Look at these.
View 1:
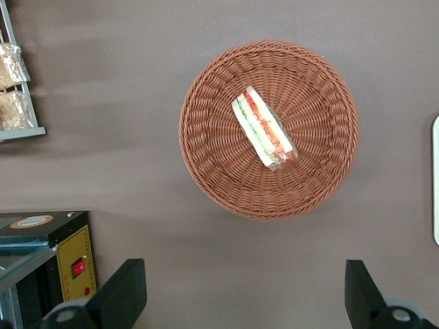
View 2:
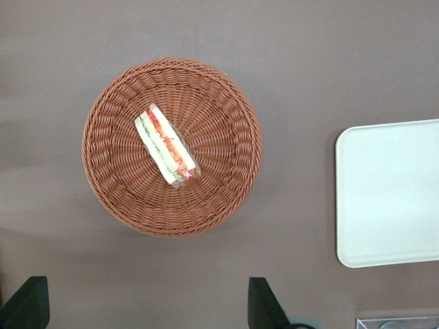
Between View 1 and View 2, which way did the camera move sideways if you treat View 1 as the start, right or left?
Right
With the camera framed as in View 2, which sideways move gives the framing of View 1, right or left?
Left
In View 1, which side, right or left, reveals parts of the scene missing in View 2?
Left
